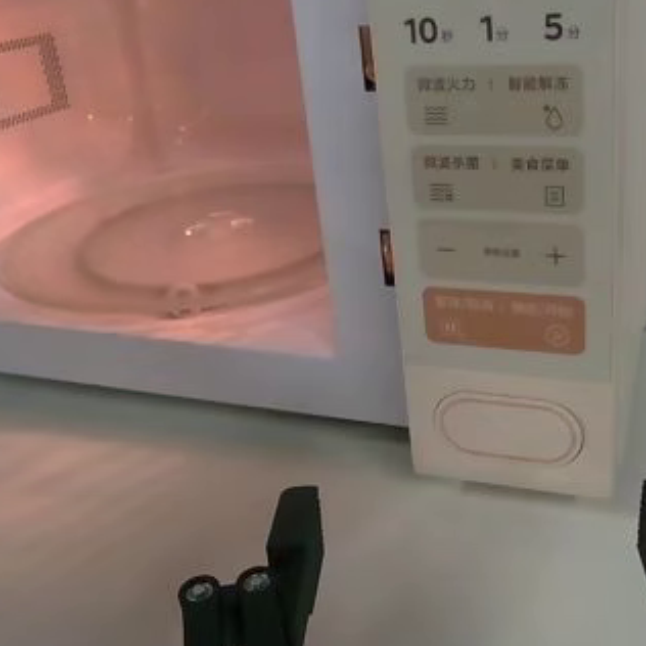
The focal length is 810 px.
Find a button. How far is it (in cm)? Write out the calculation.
Pixel: (508, 430)
Endpoints: (433, 418), (583, 437)
Apparent size = sqrt((583 - 433)^2 + (437 - 418)^2) = 151 px
True size ≈ 5.8 cm
Depth = focal length * true size / apparent size = 810 * 5.8 / 151 = 31.1 cm
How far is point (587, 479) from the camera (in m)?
0.307
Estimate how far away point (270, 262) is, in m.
0.446
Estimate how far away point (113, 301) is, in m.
0.417
